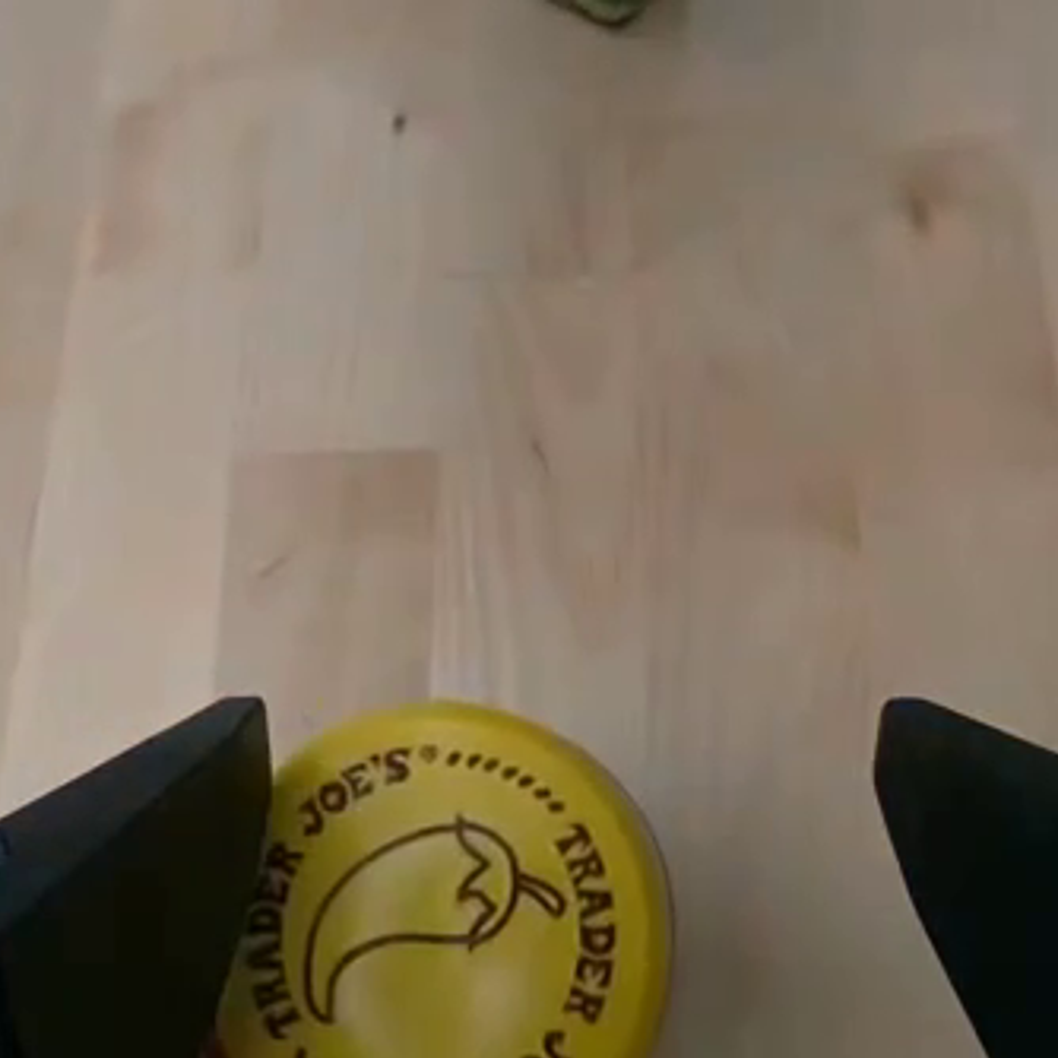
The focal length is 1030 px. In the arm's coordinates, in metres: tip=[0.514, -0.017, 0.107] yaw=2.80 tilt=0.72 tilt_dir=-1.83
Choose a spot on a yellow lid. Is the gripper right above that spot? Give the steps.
Yellow lid: at (445, 923)
Where the gripper would land: (572, 759)
Gap right in the image ≈ -0.013 m
Gap up in the image ≈ -0.016 m
Image right, in the arm's axes = (cos(yaw), sin(yaw)) = (cos(2.80), sin(2.80)) = (-0.942, 0.335)
Image up, in the arm's axes = (-sin(yaw), cos(yaw)) = (-0.335, -0.942)
Move = gap right × image right + gap up × image up = -0.013 × (-0.942, 0.335) + (-0.016) × (-0.335, -0.942) = (0.018, 0.011) m
New position = tip + move = (0.514, -0.017) + (0.018, 0.011) = (0.532, -0.006) m
Distance to move = √(0.018² + 0.011²) = 0.021 m
Lined up (within 0.02 m)? 0.021 ≥ 0.02, so no
